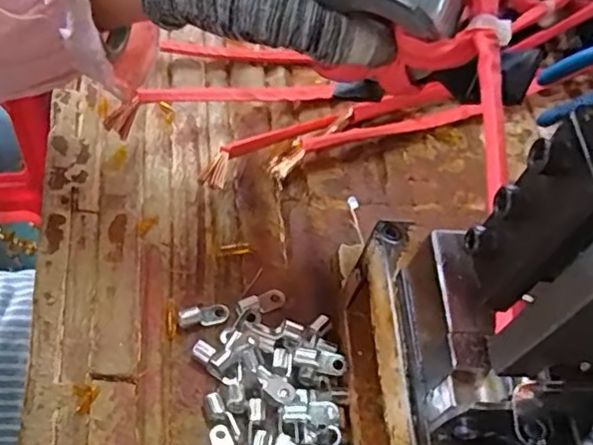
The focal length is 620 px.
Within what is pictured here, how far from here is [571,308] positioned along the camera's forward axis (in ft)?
0.59

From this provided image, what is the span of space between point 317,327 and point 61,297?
0.512ft

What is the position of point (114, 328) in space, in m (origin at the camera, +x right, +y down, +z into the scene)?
(-0.109, 0.063, 0.350)

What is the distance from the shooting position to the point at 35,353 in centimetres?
33.0

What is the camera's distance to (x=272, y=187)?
1.452ft

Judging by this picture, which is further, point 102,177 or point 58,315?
point 102,177

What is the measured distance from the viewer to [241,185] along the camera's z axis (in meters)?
0.44

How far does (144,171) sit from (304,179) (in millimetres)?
114

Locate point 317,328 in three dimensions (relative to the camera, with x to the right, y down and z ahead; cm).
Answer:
(1.1, 6.4, 36.9)

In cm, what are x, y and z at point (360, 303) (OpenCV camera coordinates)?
(3.6, 4.9, 37.2)

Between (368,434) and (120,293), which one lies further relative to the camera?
(120,293)

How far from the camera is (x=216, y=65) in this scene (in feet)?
1.65

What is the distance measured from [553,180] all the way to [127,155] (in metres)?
0.31

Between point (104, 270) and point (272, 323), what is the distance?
110 millimetres

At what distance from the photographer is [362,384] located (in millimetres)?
348

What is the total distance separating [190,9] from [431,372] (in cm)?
19.2

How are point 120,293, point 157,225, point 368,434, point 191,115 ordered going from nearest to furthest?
point 368,434 < point 120,293 < point 157,225 < point 191,115

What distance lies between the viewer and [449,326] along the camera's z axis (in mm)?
249

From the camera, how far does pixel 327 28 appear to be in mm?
278

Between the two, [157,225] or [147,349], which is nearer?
[147,349]

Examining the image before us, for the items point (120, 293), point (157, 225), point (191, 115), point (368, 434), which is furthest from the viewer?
point (191, 115)

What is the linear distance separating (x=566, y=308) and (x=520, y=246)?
0.03m

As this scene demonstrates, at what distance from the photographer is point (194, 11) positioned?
29.3cm
